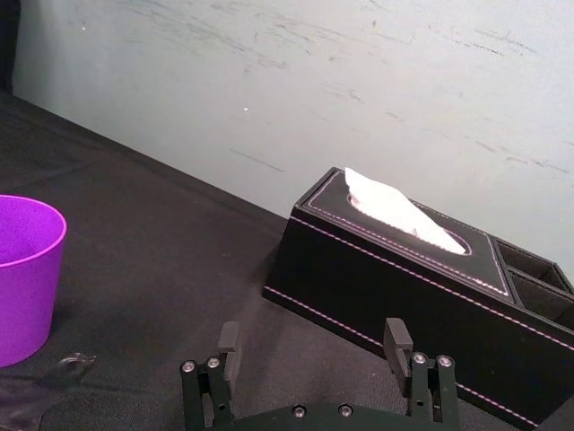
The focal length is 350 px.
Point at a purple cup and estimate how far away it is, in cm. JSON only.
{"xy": [26, 277], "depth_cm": 16.9}
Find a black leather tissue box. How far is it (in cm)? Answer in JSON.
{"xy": [404, 278], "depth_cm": 25.9}
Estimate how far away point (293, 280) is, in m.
0.295
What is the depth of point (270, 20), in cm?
60.7
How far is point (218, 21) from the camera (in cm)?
63.8
